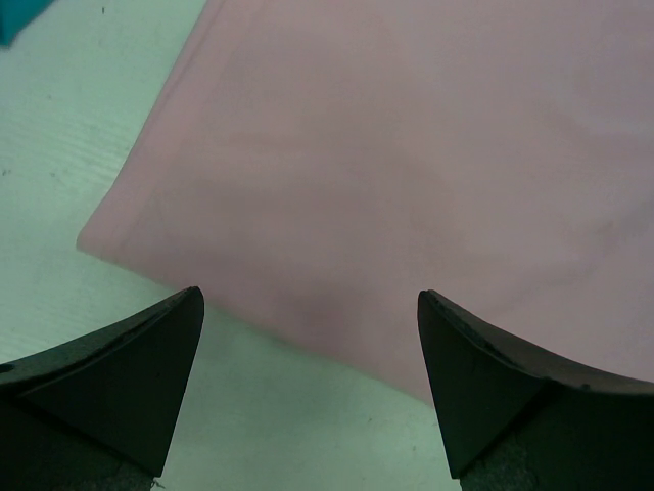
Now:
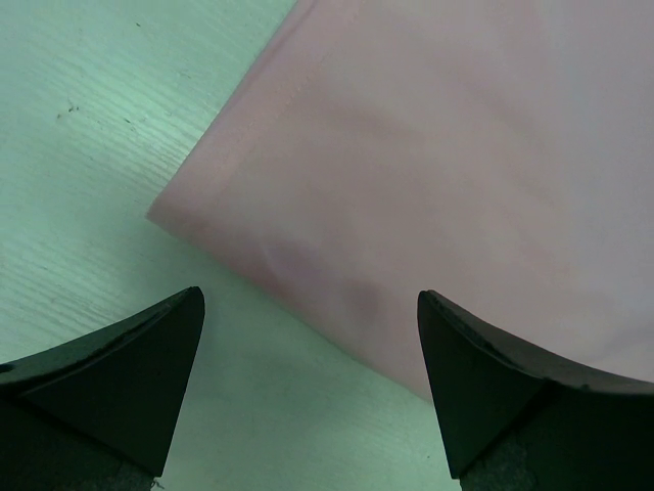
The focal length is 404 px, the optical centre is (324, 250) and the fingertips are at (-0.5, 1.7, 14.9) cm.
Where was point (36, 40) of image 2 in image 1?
out of view
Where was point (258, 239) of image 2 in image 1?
[182, 255]
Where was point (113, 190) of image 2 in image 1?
[49, 231]
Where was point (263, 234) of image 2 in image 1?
[186, 250]
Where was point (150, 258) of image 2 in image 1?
[91, 285]
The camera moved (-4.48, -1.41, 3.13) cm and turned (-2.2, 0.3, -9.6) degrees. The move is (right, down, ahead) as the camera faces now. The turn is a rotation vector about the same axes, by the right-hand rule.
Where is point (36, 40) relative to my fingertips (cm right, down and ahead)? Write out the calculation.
Same point in image 1: out of view, so can't triangulate
Depth by eye ~ 14.2 cm
Right of the camera ~ -10.3 cm
Down from the camera ~ -7.5 cm
Offset = (right, down, depth) - fingertips = (-10.3, -7.5, 14.2) - (-0.5, 1.7, 14.9) = (-9.8, -9.2, -0.7) cm
Between the fingers? no
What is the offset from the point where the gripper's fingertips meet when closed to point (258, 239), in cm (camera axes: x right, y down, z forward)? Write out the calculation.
Same point in image 1: (182, 255)
Lens distortion: small
Corrected for the turn = (182, 255) rotated by (2.2, -0.3, 9.6) degrees = (182, 216)
Disparity in x = 182 - 258 = -76 px
Pixels from centre = 182 - 324 = -142 px
Depth = (focal length * move right - pixels from centre * move ahead) / disparity = (404 * (-4.48) - (-142) * 3.13) / (-76) = (-1809.92 - (-444.46)) / (-76) = -1365.46 / (-76) = 18.0 cm
Right of the camera = (x - centre x) * depth / focal length = (258 - 324) * 18.0 / 404 = -2.9 cm
Down from the camera = (y - centre y) * depth / focal length = (239 - 250) * 18.0 / 404 = -0.5 cm
Offset = (right, down, depth) - fingertips = (-2.9, -0.5, 18.0) - (-0.5, 1.7, 14.9) = (-2.4, -2.2, 3.1) cm
Between the fingers? no
